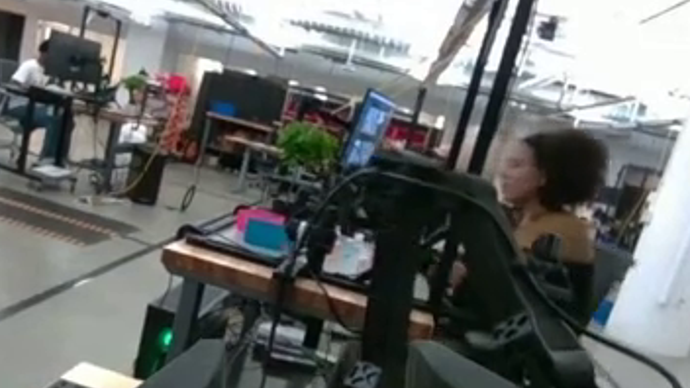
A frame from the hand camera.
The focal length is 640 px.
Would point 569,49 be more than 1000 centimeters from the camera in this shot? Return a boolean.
False
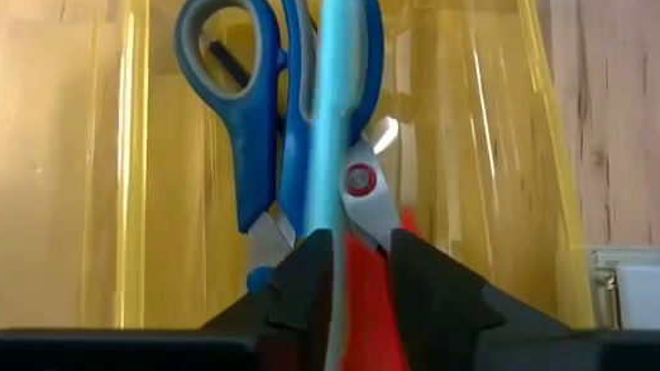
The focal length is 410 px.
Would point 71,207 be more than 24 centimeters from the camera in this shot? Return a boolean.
False
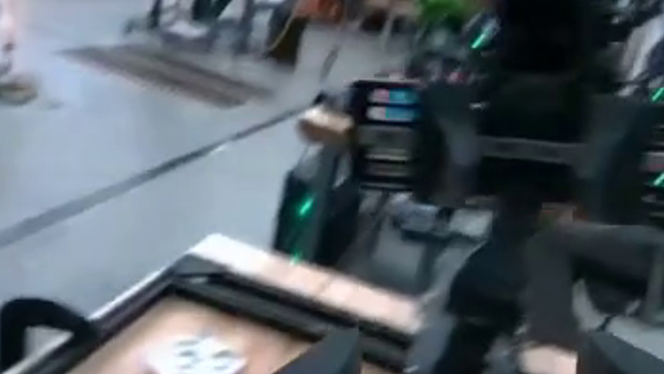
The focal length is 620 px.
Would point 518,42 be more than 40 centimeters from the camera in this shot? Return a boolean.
False
